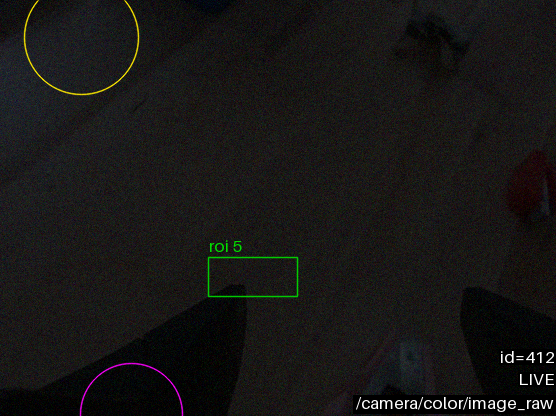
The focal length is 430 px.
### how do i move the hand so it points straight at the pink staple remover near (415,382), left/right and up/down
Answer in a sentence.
To face the pink staple remover near (415,382) head-on, the hand should translate 31 mm right and 59 mm down.

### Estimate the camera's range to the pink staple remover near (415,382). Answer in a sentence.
From the viewpoint of this photo, the pink staple remover near (415,382) is 175 mm away.

